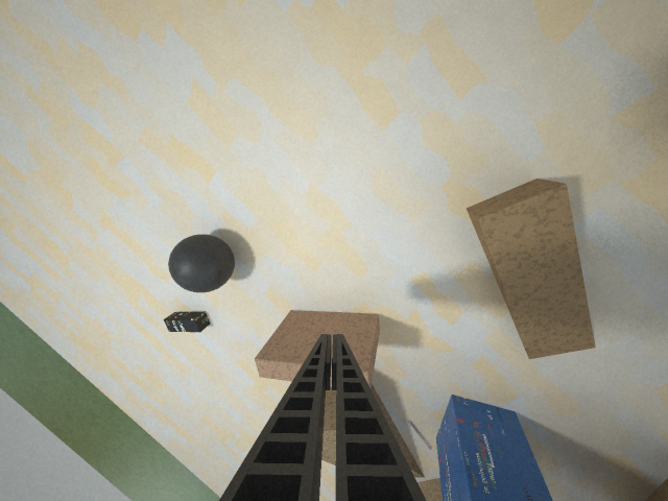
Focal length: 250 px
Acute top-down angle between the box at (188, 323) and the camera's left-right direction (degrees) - 12 deg
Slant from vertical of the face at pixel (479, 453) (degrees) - 0 deg
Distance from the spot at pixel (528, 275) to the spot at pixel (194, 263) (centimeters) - 25.9 cm
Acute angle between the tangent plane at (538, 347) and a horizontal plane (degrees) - 13 deg
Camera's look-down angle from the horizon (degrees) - 64 deg
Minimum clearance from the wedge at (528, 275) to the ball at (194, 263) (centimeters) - 20.8 cm
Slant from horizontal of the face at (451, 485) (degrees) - 90 deg
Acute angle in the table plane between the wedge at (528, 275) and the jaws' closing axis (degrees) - 61 deg
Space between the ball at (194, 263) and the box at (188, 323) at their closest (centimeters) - 6.3 cm
